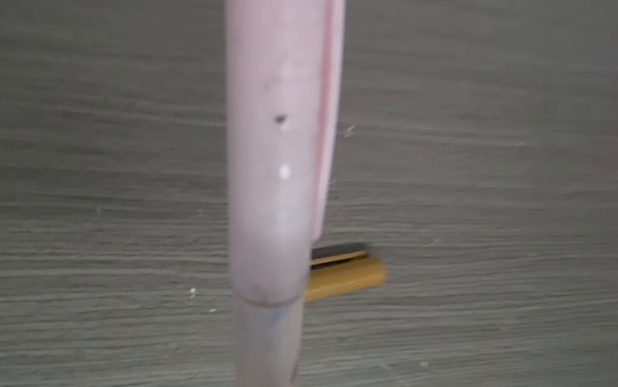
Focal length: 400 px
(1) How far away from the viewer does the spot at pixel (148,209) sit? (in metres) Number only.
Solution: 0.178
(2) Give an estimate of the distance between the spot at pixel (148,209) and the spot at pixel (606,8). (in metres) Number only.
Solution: 0.330
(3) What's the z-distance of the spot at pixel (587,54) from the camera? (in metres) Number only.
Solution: 0.294
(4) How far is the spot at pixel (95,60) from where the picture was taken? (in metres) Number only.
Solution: 0.176
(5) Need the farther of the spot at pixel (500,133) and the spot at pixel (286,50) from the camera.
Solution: spot at pixel (500,133)
